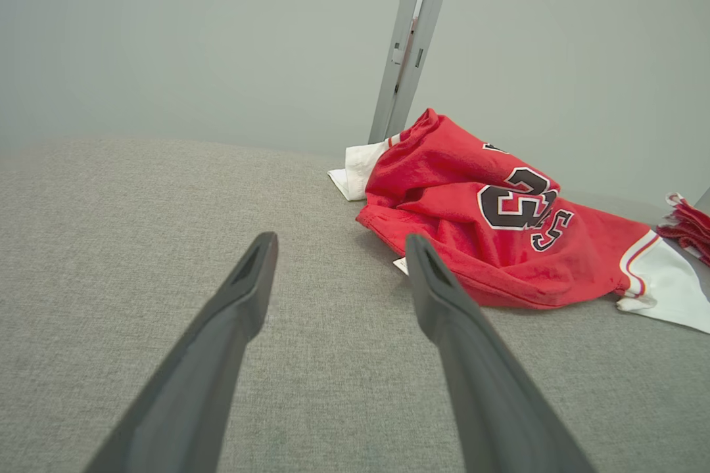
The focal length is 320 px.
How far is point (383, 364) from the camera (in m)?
0.20
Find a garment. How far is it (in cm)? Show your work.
Position in the image: (537, 251)
Endpoints: (375, 163), (667, 320)
Size in pixels = √((667 - 375)² + (320 - 163)²) = 332 px
True size ≈ 30.1 cm
Depth = focal length × true size / size in pixels = 320 × 30.1 / 332 = 29.0 cm
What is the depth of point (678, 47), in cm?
66.0
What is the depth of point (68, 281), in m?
0.21
